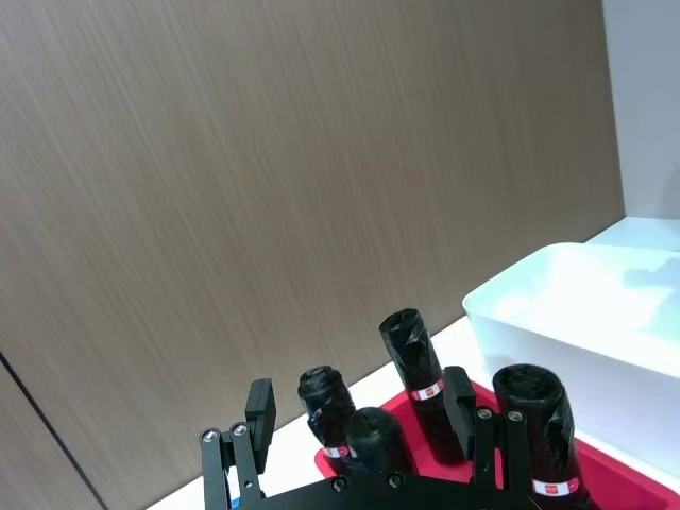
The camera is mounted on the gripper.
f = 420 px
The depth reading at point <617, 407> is thirty-five centimetres.
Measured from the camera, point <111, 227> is forty-five centimetres away.
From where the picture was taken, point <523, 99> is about sixty-eight centimetres away.
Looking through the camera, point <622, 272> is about fifty centimetres away.
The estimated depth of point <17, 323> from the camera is forty-three centimetres.
